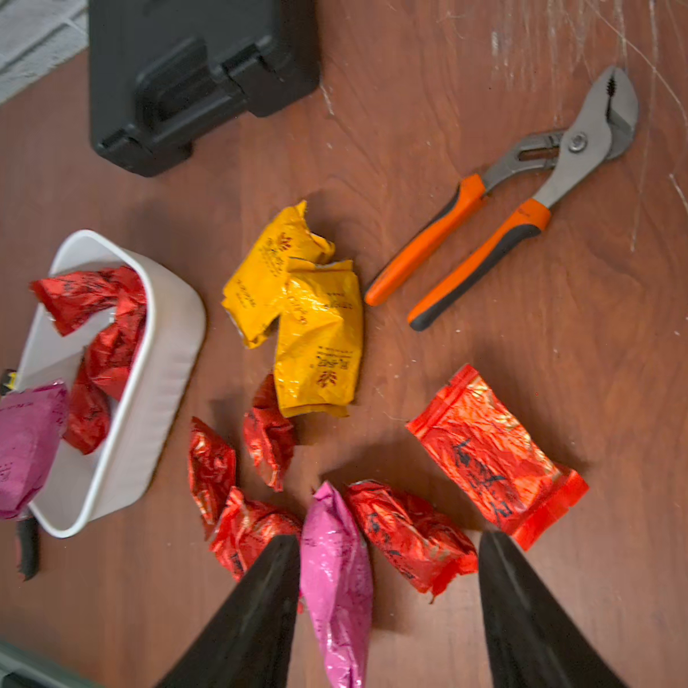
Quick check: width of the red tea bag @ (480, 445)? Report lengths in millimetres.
around 49 mm
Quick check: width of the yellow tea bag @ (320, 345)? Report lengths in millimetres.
around 61 mm
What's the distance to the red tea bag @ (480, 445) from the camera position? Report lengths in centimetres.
around 22.9 cm
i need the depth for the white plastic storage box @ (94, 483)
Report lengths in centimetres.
around 32.4 cm
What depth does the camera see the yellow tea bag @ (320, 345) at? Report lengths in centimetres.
around 25.9 cm
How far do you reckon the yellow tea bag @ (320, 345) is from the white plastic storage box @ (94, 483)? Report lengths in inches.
around 9.3 in
